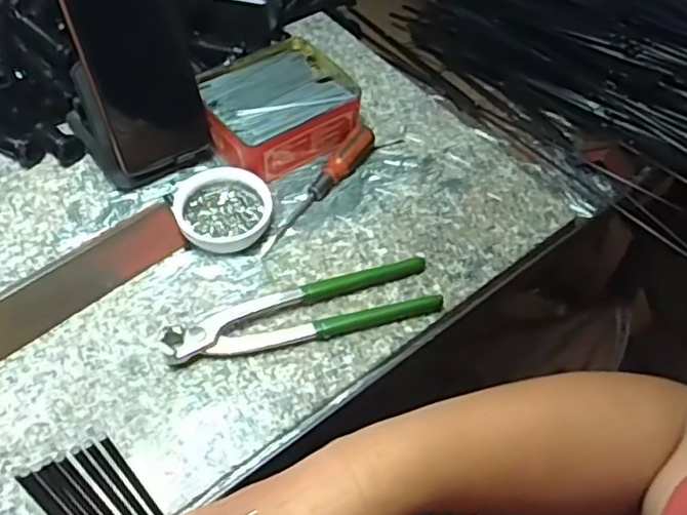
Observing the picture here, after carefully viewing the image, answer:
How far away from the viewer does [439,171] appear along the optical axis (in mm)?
579

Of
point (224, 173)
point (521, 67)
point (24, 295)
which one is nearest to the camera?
point (24, 295)

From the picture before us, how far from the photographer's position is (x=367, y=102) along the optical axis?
629 mm

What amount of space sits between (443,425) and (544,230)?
0.27 m

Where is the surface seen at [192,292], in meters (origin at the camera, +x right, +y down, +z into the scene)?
(-0.113, 0.026, 0.485)

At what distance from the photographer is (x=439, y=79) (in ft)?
2.27

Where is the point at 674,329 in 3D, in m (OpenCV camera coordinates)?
(0.640, 0.140, 1.260)

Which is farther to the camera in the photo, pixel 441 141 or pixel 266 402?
pixel 441 141

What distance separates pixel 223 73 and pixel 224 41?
1.93 inches

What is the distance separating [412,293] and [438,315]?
26mm

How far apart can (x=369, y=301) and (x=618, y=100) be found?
331 millimetres

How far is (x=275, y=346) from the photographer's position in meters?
0.46

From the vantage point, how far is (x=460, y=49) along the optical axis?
0.71 meters

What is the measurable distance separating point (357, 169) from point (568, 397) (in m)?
0.29

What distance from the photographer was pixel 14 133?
56.1 cm

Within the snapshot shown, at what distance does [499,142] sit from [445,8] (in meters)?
0.19

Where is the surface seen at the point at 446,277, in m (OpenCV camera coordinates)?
(0.080, 0.016, 0.509)

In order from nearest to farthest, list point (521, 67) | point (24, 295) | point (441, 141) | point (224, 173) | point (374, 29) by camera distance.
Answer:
point (24, 295) < point (224, 173) < point (441, 141) < point (521, 67) < point (374, 29)

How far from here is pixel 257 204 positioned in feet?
1.71

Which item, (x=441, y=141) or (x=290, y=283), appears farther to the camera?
(x=441, y=141)

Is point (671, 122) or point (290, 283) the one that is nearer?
point (290, 283)

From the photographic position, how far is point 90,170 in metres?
0.55

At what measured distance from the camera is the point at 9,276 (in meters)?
0.48
